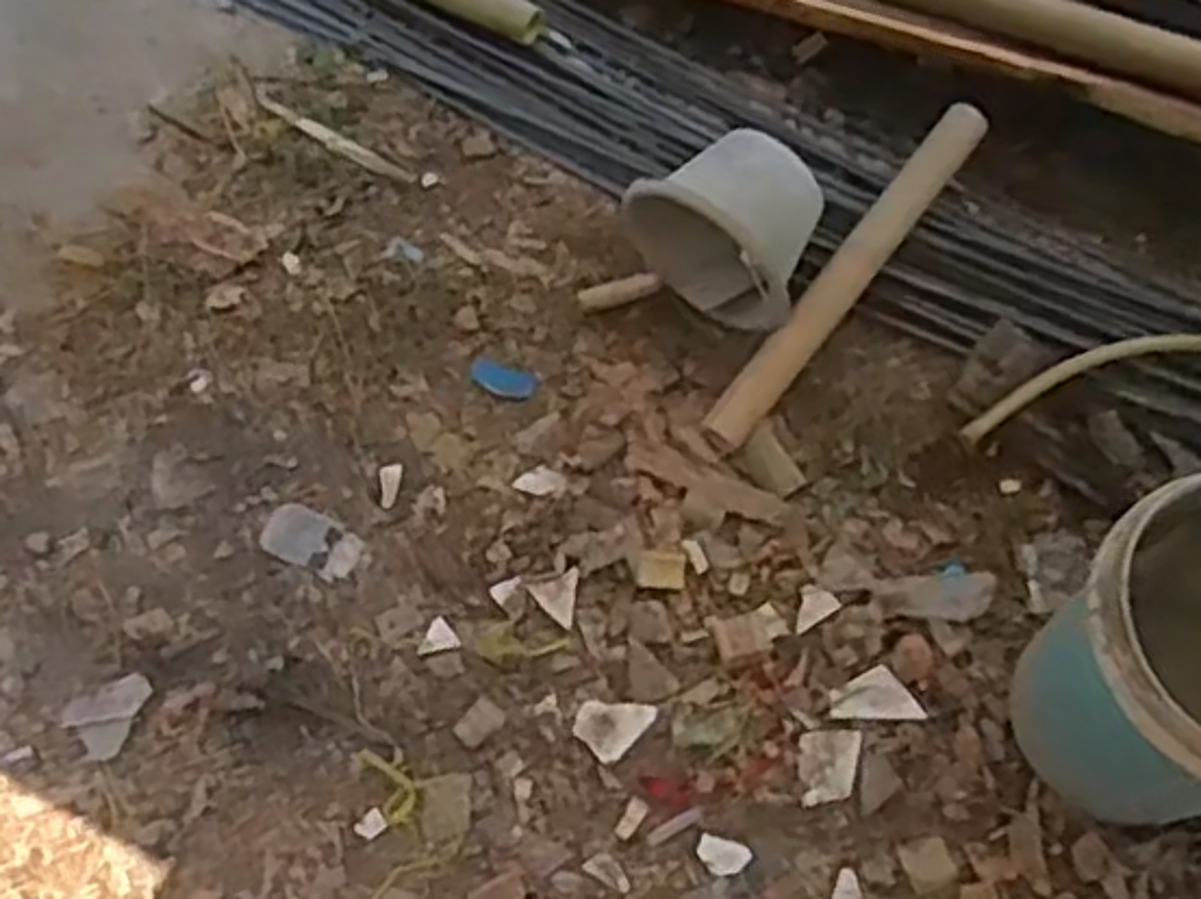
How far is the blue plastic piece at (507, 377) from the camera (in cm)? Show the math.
Opposite edges: (468, 371), (536, 393)
Real span ≈ 9.9 cm
Span in pixels = √((536 − 468)² + (393 − 371)²) = 71 px
Focal length ≈ 1260 px
Depth = focal length × real span ÷ span in pixels = 1260 × 9.9 ÷ 71 = 175.7 cm
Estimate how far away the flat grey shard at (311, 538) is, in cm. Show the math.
Opposite edges: (266, 521), (361, 564)
Real span ≈ 13.5 cm
Span in pixels = √((361 − 266)² + (564 − 521)²) = 104 px
Depth = focal length × real span ÷ span in pixels = 1260 × 13.5 ÷ 104 = 163.6 cm
